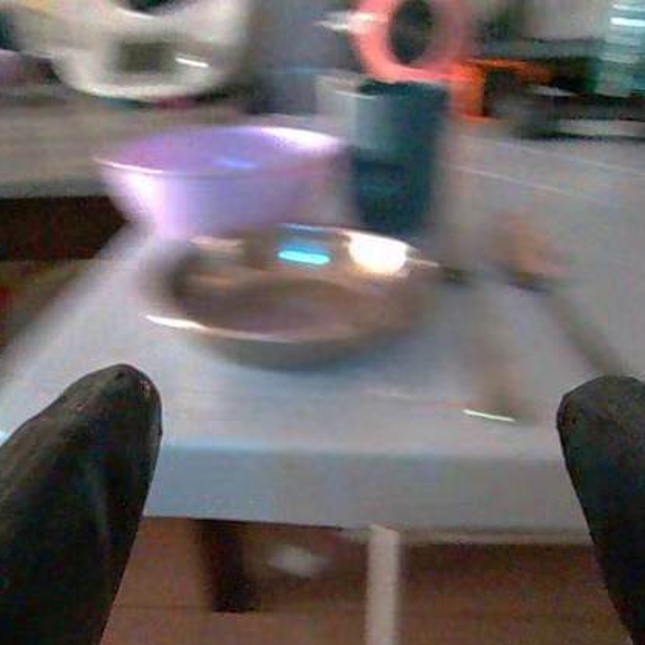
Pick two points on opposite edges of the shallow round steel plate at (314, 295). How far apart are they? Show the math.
True size ≈ 13.7 cm
Endpoints: (160, 295), (426, 295)
Apparent size = 426 - 160 = 266 px
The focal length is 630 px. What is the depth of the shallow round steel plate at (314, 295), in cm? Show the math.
Distance from the camera = focal length * true size / apparent size = 630 * 13.7 / 266 = 32.4 cm
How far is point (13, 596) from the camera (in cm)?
5.9
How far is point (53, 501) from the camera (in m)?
0.067
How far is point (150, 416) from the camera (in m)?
0.098
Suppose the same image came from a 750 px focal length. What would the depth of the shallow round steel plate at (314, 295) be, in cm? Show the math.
Distance from the camera = focal length * true size / apparent size = 750 * 13.7 / 266 = 38.6 cm
